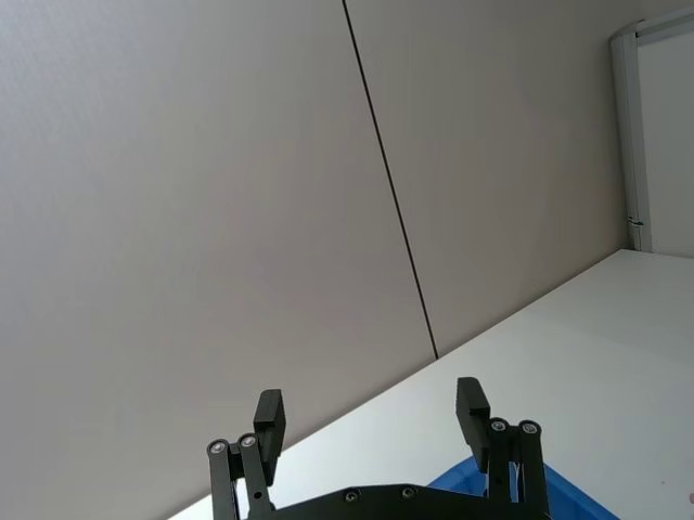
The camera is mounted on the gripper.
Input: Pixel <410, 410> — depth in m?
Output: 0.514
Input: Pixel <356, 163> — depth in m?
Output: 0.513
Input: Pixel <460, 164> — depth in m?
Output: 0.578
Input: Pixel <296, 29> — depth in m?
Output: 0.463
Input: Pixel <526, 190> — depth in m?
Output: 0.636
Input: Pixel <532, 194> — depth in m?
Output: 0.643
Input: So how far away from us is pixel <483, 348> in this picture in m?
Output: 0.592
